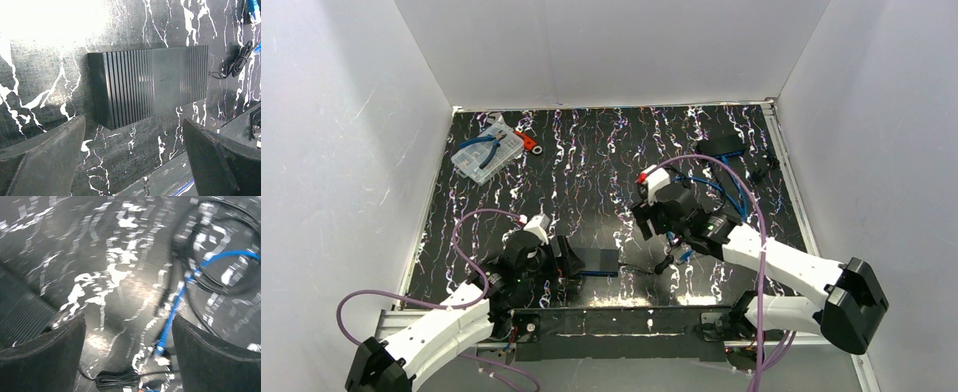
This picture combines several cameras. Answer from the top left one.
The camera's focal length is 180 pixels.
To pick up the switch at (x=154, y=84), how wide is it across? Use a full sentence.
The switch at (x=154, y=84) has a width of 0.064 m.

